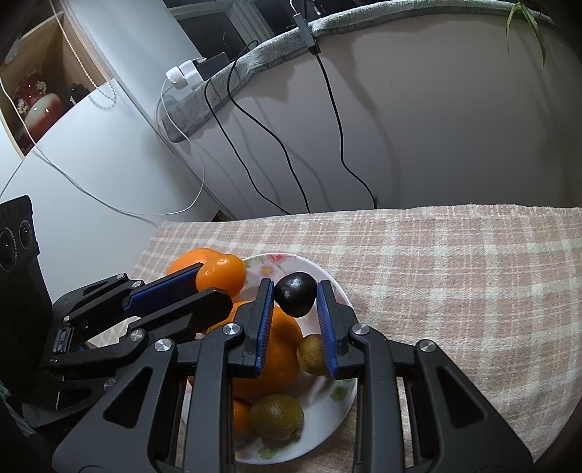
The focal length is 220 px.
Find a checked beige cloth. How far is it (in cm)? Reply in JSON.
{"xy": [454, 276], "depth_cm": 13.7}
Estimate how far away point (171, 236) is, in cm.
41.1
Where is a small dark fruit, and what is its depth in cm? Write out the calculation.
Position in the image: (294, 294)
Opposite edges: (282, 311), (309, 275)
Size in pixels = sqrt((309 - 282)^2 + (311 - 275)^2) = 45 px
True size: about 2.6 cm
Depth = focal length * true size / size in pixels = 220 * 2.6 / 45 = 12.7 cm
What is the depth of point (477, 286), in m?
0.121
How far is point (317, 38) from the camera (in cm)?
21.9
